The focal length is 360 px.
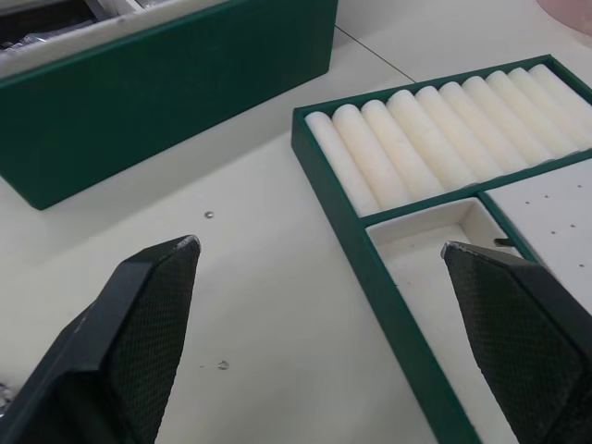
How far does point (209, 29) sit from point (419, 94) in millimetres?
104

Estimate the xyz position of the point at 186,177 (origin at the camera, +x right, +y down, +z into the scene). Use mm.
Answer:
(-51, -21, 172)

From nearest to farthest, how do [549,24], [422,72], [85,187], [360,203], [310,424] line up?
[310,424]
[360,203]
[85,187]
[422,72]
[549,24]

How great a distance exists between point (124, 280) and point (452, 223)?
0.446 feet

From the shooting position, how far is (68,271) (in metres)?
0.144

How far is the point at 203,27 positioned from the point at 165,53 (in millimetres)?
19

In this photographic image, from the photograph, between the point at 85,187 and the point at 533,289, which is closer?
the point at 533,289

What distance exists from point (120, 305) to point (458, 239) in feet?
0.453

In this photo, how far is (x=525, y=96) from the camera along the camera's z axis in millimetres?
183

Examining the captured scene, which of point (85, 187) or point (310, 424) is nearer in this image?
point (310, 424)

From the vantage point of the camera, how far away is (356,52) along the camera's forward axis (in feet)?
0.754

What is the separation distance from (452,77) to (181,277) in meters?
0.171

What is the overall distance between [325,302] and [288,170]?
0.223 feet

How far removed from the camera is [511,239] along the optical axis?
0.446ft

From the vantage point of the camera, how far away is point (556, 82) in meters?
0.190

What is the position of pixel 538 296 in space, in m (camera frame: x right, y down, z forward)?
(0.045, 0.014, 0.065)

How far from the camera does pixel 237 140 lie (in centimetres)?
18.6

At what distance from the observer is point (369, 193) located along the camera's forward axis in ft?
0.481

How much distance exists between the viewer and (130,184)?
0.551 feet

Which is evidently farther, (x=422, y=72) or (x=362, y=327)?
(x=422, y=72)

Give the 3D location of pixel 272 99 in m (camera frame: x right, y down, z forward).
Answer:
(-0.012, -0.069, 0.203)

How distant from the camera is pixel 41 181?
0.147 meters

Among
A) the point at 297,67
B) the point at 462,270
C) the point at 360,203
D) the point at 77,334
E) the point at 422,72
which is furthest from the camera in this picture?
the point at 422,72
